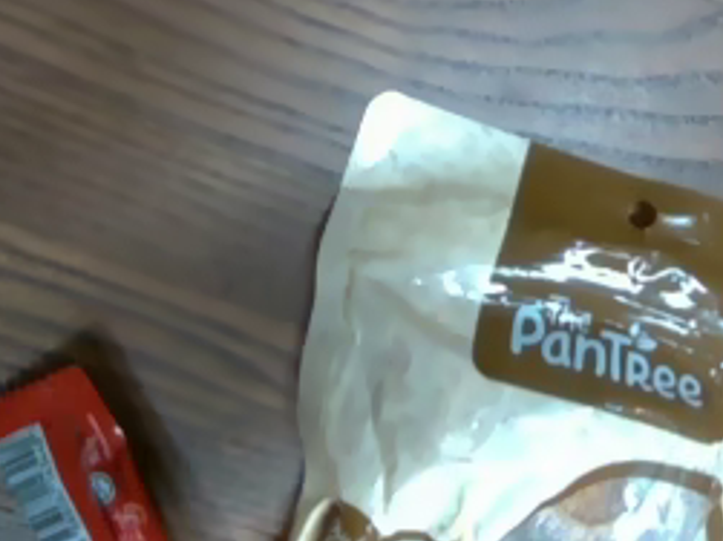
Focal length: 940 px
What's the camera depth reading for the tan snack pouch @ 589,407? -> Seen from the camera, the tan snack pouch @ 589,407 lies at a depth of 0.227 m.
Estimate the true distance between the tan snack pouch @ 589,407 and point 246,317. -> The vector from the tan snack pouch @ 589,407 to point 246,317 has a length of 0.090 m.
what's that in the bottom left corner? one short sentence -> it's a red packet with a barcode on it.
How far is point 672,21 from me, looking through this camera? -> In this image, the depth of point 672,21 is roughly 0.244 m.
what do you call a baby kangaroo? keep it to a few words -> a joey
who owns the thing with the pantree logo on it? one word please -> unknown
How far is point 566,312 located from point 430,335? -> The distance separating point 566,312 and point 430,335 is roughly 0.034 m.
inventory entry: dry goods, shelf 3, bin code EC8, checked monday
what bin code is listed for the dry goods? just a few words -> bin code EC8
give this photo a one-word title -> packaging
